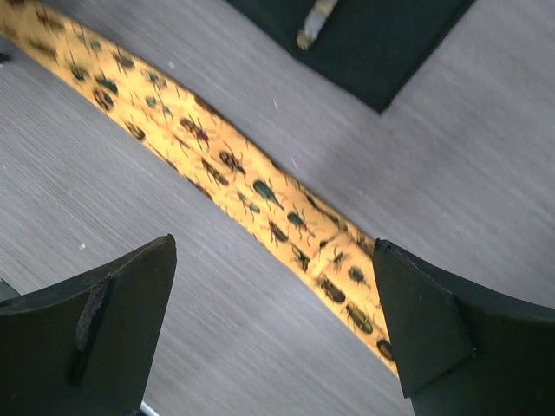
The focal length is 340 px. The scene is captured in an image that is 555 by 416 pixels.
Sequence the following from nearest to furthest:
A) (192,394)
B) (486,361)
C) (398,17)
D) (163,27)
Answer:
(486,361) → (398,17) → (163,27) → (192,394)

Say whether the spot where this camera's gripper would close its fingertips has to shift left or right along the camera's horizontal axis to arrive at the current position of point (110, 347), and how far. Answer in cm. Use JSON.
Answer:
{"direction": "left", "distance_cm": 4.4}

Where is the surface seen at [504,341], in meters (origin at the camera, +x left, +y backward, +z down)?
(-0.042, -0.063, 0.025)

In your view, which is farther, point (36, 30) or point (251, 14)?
point (36, 30)

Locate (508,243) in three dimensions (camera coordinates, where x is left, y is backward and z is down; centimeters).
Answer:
(-17.7, -25.9, 2.7)

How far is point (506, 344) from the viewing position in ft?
0.205

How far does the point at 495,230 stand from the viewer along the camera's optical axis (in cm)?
25.9

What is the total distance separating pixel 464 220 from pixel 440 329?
20.4 cm

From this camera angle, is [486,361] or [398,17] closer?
[486,361]

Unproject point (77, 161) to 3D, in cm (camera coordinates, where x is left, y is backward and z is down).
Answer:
(18.9, -31.6, -4.3)

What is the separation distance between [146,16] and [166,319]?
0.893 feet

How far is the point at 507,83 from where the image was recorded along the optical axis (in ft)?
0.790

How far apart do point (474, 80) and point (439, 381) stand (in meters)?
0.231

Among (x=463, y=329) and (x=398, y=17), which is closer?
(x=463, y=329)

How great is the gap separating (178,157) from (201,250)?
3.35 inches

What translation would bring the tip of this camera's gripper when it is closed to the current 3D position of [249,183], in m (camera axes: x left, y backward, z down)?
(0.021, -0.131, -0.038)

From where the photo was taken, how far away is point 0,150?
330 mm

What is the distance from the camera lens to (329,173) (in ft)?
0.904

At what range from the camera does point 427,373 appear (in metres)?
0.096

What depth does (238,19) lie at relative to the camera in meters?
0.267

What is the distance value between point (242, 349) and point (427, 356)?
0.252 m

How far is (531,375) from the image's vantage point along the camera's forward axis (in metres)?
0.059

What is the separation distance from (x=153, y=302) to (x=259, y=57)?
214 mm

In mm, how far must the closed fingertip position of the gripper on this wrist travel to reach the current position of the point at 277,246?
139

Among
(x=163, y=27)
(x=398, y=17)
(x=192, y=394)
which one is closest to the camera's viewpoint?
(x=398, y=17)

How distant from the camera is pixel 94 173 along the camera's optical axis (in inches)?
12.43

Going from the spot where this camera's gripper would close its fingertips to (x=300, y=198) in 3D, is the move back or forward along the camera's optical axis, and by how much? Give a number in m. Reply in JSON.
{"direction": "forward", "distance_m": 0.127}
